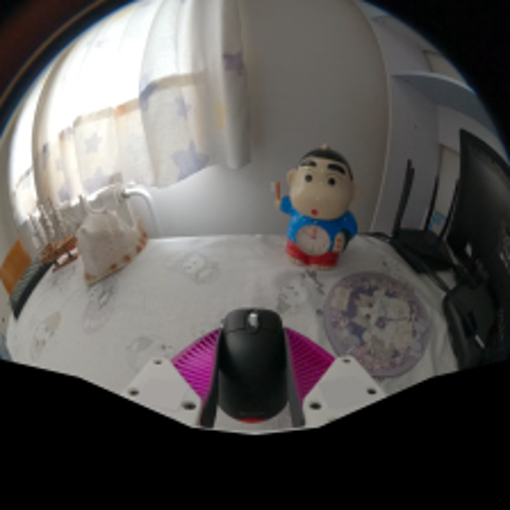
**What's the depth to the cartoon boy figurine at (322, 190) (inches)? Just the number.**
11.0

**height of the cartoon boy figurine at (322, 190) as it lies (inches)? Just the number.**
8.4

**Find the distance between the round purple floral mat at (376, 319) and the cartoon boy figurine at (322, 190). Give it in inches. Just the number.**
9.2

